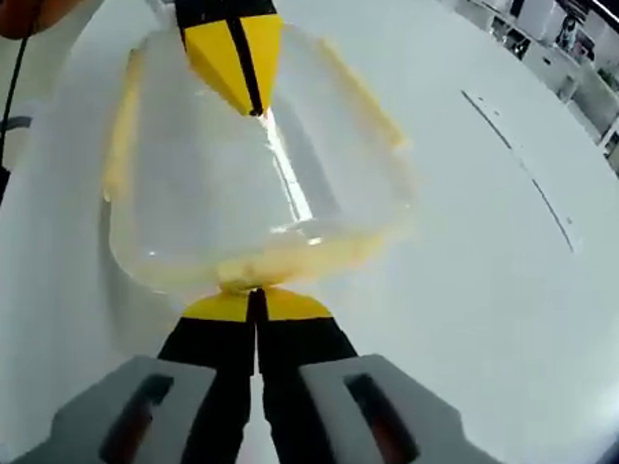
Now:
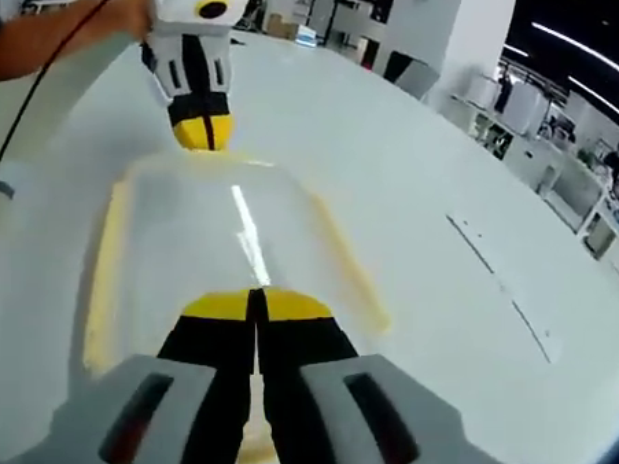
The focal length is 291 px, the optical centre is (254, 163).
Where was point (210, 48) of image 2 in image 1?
moved
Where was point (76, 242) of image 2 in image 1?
[88, 136]
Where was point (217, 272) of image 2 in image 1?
[228, 138]
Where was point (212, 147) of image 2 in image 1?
moved
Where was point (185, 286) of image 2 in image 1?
[197, 153]
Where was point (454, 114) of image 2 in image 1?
[470, 14]
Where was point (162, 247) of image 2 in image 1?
[173, 124]
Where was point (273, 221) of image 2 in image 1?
[283, 91]
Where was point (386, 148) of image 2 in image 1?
[397, 33]
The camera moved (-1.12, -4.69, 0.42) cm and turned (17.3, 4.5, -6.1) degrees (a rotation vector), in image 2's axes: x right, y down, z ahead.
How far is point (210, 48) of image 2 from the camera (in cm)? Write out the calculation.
In image 1: it moved, so can't triangulate
Estimated depth ≈ 25.7 cm
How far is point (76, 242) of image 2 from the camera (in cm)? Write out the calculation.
In image 1: (88, 136)
Lens distortion: too large to triangulate
Estimated depth ≈ 23.6 cm
